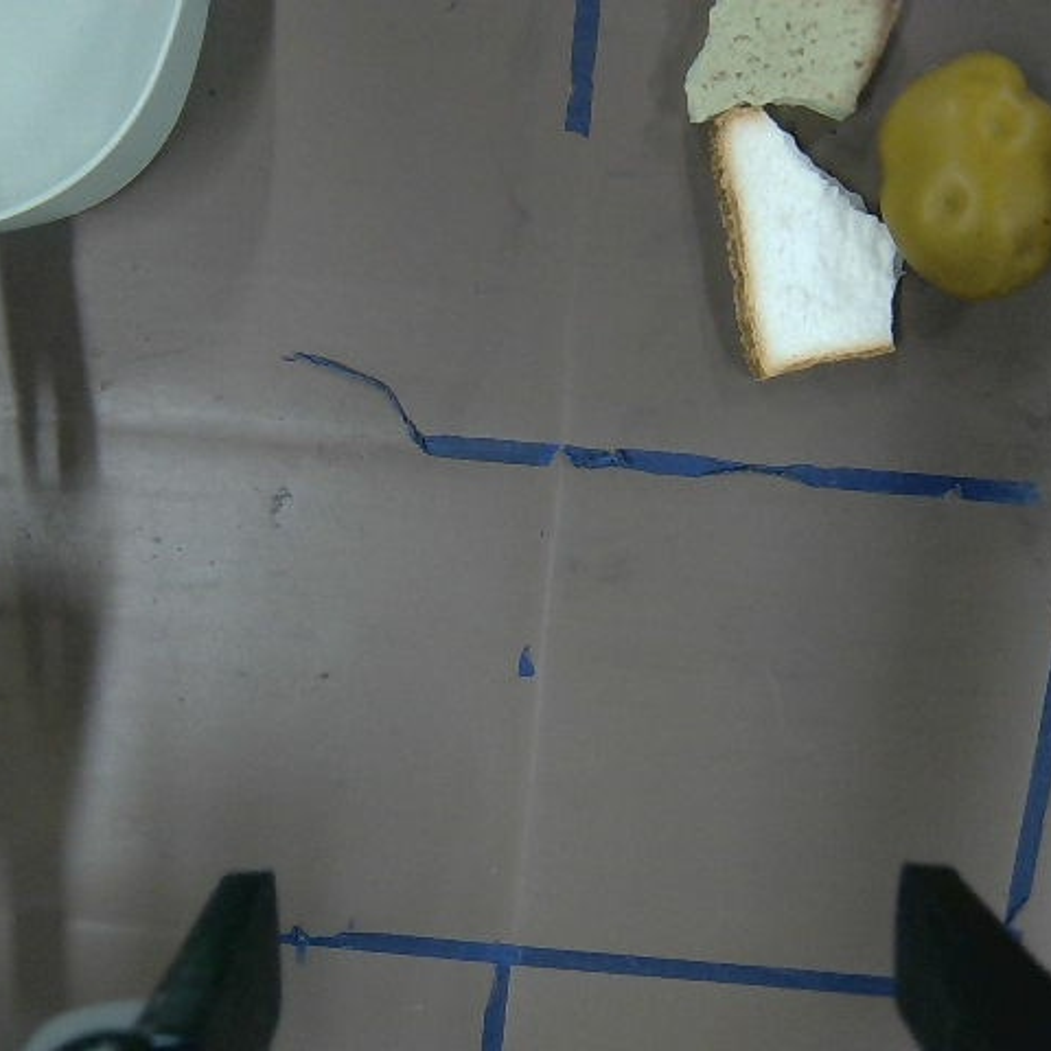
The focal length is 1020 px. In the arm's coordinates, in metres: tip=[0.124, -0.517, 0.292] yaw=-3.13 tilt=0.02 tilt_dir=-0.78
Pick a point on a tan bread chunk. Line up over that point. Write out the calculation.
Tan bread chunk: at (774, 53)
Spot straight below the gripper: (548, 592)
Gap right in the image ≈ 0.094 m
Gap up in the image ≈ 0.221 m
Image right, in the arm's axes = (cos(yaw), sin(yaw)) = (cos(-3.13), sin(-3.13)) = (-1.000, -0.012)
Image up, in the arm's axes = (-sin(yaw), cos(yaw)) = (0.012, -1.000)
Move = gap right * image right + gap up * image up = 0.094 * (-1.000, -0.012) + 0.221 * (0.012, -1.000) = (-0.091, -0.222) m
Target = tip + move = (0.124, -0.517) + (-0.091, -0.222) = (0.033, -0.739) m
Length of the move = sqrt((-0.091)^2 + (-0.222)^2) = 0.240 m
Already lined up (within 0.02 m)? 0.240 >= 0.02, so no
